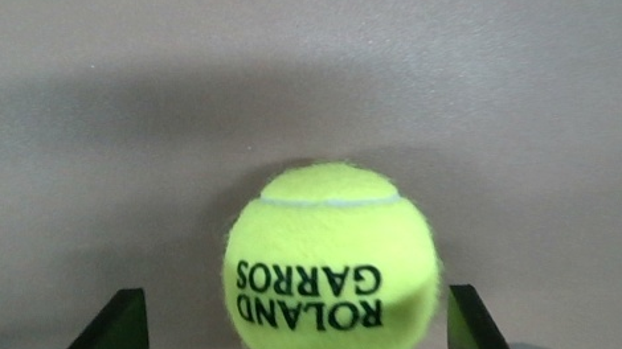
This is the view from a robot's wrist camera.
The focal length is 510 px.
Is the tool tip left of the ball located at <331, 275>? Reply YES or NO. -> YES.
